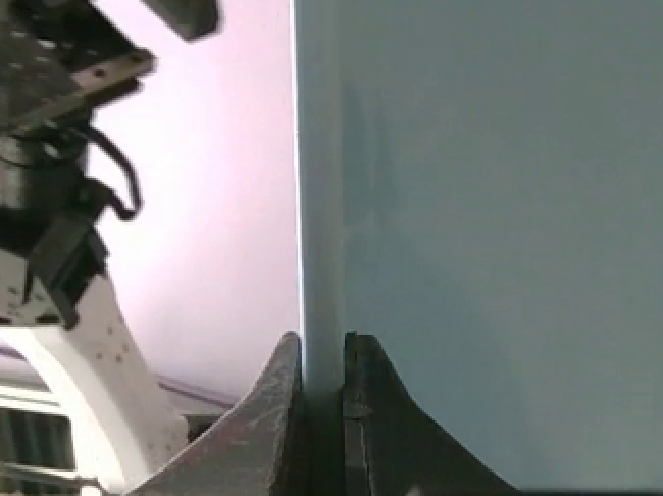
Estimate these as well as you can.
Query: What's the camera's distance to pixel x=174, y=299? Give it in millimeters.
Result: 915 millimeters.
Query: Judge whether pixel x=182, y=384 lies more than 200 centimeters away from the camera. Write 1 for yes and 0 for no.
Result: 0
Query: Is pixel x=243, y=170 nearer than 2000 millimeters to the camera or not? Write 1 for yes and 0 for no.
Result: 1
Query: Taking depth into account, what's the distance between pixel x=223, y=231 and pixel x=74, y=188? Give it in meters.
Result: 0.400 meters.
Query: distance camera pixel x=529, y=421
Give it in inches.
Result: 8.3 inches.
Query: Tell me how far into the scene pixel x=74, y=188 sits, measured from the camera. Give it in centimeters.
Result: 46.5 centimeters.
